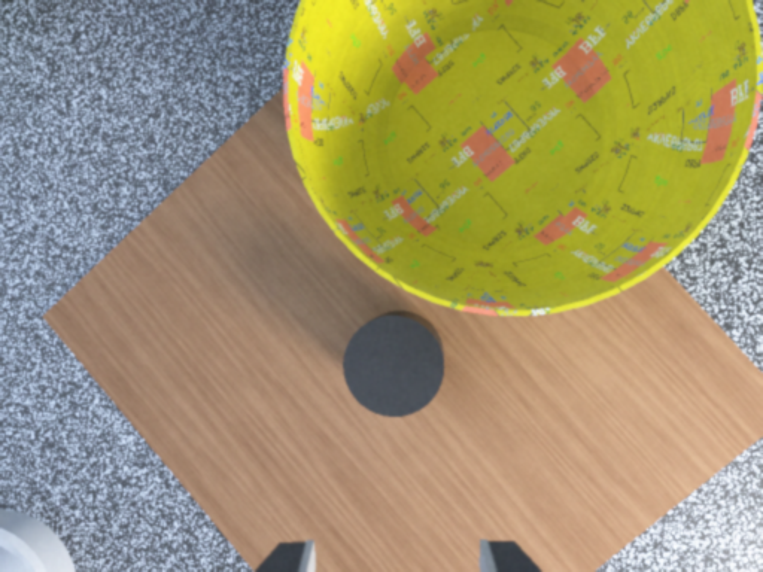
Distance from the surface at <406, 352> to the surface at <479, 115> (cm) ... 12.8
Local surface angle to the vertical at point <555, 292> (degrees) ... 12
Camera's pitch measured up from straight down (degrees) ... 6
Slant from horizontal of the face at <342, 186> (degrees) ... 70
